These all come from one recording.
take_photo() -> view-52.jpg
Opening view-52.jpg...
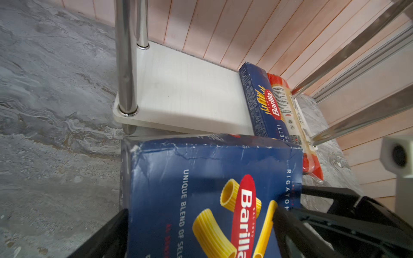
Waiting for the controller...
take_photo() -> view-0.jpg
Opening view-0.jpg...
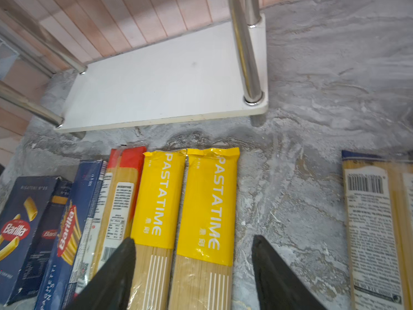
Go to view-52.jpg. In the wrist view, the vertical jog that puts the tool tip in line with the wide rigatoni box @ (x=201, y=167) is 0.8 inches up.
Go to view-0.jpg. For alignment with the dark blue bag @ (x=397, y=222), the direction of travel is right.
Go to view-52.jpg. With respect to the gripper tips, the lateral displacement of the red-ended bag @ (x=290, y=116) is 8.9 inches to the right.
